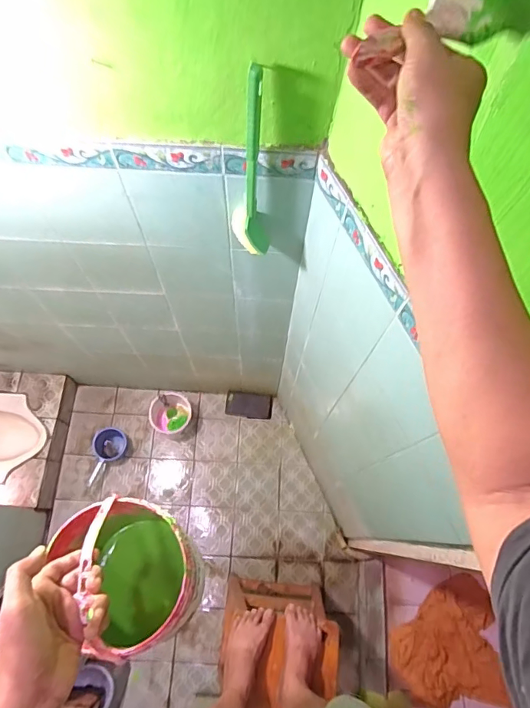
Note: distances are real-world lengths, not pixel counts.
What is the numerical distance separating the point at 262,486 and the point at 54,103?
1788mm

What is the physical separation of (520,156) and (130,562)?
29.26 inches

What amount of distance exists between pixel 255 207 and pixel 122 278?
1.878 feet

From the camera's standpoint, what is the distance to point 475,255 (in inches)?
12.57

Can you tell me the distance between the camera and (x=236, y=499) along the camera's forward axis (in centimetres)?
223.7

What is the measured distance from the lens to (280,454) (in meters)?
2.31

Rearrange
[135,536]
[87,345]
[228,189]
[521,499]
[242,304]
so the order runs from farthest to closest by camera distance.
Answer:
[87,345]
[242,304]
[228,189]
[135,536]
[521,499]

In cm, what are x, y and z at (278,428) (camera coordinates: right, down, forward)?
(6.9, 37.2, 235.1)

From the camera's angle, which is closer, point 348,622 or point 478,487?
point 478,487

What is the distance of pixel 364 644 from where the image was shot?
1.98 m

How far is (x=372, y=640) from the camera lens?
195.9cm

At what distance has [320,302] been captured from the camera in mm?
1190

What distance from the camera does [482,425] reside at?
32.1cm

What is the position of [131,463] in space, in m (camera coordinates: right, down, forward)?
(-0.649, 0.534, 2.286)

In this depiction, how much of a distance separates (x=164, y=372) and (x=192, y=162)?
1401mm

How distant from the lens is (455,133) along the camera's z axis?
1.051 ft

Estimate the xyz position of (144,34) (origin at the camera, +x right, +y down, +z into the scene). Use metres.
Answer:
(-0.172, -0.455, 0.669)

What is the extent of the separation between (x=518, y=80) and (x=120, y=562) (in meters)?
0.79

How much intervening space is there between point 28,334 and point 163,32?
151.5 centimetres

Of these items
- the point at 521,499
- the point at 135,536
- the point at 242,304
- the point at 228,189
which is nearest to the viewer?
the point at 521,499

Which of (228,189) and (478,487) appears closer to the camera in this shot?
(478,487)

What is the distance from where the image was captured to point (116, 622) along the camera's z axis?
0.70m

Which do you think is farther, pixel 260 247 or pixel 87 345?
pixel 87 345
